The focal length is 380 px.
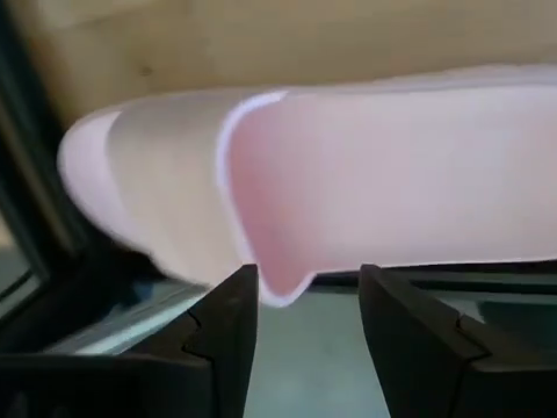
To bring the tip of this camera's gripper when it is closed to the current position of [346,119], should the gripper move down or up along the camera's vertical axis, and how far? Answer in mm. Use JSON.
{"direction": "up", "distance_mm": 62}

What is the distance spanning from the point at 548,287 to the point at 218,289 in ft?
0.602

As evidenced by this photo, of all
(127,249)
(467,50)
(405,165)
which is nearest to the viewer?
(467,50)

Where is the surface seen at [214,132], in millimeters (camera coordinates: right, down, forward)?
(-24, -28, 138)

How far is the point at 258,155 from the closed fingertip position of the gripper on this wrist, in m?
0.096

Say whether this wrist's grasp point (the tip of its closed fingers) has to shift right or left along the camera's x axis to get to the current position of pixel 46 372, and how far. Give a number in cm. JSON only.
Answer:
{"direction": "left", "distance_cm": 2.7}

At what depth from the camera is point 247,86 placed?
18.3cm

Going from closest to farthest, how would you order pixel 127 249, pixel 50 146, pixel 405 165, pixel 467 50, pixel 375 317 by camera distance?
pixel 375 317, pixel 467 50, pixel 405 165, pixel 50 146, pixel 127 249

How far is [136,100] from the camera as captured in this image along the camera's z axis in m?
0.203

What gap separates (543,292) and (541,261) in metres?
0.016

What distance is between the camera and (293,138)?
0.188m

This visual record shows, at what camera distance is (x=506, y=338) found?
65 millimetres

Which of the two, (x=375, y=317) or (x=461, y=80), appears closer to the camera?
(x=375, y=317)

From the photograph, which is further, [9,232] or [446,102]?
[9,232]

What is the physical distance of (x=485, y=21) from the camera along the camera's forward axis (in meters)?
0.145

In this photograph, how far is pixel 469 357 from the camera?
59 mm

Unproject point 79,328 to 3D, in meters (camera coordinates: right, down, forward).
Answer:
(-0.130, 0.078, 0.239)

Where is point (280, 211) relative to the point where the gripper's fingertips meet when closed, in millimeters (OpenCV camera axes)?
(-5, -19, 91)

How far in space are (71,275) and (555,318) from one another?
29.0 cm

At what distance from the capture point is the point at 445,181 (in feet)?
0.591

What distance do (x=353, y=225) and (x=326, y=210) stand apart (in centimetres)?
1.7

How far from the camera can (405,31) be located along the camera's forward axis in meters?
0.153

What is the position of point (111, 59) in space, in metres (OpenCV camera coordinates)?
(-0.087, -0.078, 0.193)

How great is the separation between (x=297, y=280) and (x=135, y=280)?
13.9 cm

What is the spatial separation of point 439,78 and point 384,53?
0.081 ft

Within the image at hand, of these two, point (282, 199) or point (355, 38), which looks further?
point (282, 199)

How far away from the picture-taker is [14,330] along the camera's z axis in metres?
0.206
